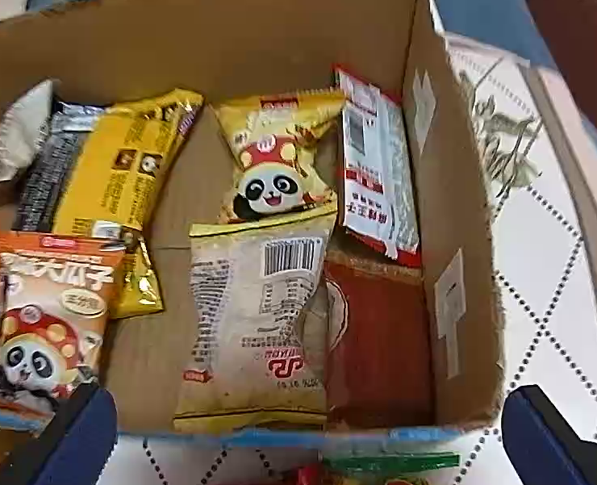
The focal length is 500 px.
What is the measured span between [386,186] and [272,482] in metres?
0.178

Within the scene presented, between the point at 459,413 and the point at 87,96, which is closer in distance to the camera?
the point at 459,413

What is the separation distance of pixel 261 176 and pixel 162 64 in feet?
0.408

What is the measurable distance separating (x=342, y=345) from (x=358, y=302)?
1.08 inches

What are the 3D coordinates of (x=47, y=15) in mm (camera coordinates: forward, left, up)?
(280, 170, 153)

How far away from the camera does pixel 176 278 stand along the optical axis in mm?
302

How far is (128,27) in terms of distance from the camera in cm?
29.5

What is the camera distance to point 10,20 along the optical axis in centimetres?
28.2

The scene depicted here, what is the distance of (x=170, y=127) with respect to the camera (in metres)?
0.328

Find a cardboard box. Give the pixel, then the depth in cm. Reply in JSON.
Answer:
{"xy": [461, 218], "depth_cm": 21.4}

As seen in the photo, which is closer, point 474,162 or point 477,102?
point 474,162

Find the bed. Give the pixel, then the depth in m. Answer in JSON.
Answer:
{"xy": [544, 346], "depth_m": 0.250}

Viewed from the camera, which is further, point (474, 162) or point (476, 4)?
point (476, 4)

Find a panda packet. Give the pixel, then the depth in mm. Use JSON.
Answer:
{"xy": [48, 322], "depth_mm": 249}

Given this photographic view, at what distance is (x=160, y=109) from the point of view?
1.128 feet

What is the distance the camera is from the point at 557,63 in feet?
4.632

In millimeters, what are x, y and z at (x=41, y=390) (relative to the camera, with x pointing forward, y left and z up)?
(244, 145, -82)

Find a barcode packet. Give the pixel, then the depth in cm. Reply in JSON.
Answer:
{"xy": [258, 322], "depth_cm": 23.7}

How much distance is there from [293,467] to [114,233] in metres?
0.167

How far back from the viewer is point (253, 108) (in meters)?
0.304

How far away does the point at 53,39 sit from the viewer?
297 millimetres
